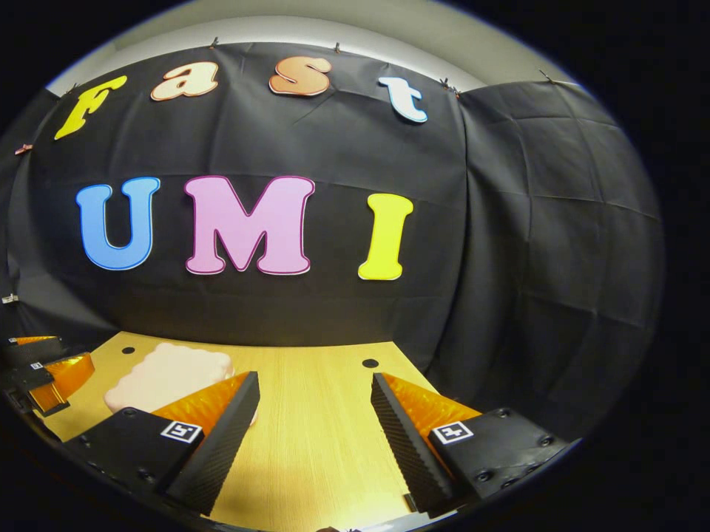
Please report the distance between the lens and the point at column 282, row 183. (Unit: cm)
~59.2cm

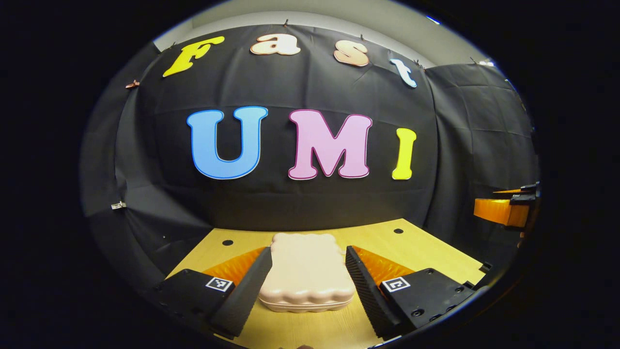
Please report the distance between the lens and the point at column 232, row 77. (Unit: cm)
~47.5cm

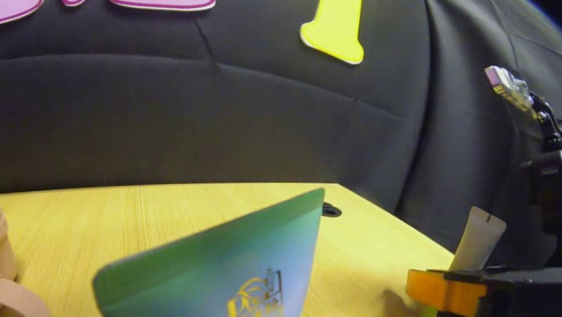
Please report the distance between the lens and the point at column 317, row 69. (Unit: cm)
~48.7cm

